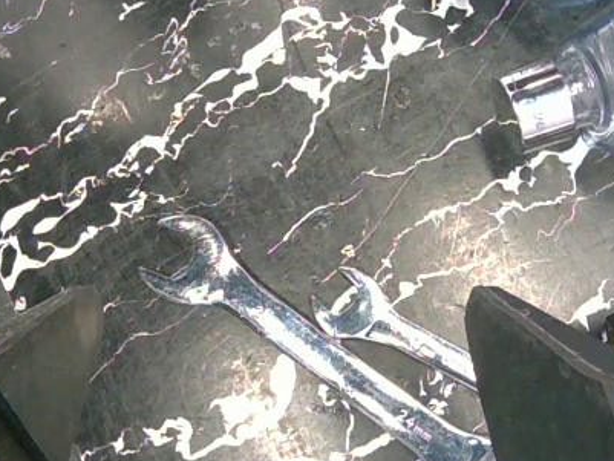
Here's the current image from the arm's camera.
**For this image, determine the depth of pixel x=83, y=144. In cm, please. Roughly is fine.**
Estimated at 35 cm.

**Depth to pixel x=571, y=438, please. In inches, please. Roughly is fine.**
Depth: 4 in.

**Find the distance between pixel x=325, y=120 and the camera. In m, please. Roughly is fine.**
0.33 m, roughly.

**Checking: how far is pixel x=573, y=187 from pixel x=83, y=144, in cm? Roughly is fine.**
They're about 25 cm apart.

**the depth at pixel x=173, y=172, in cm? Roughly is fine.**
Roughly 34 cm.

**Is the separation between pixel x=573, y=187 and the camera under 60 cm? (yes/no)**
Yes

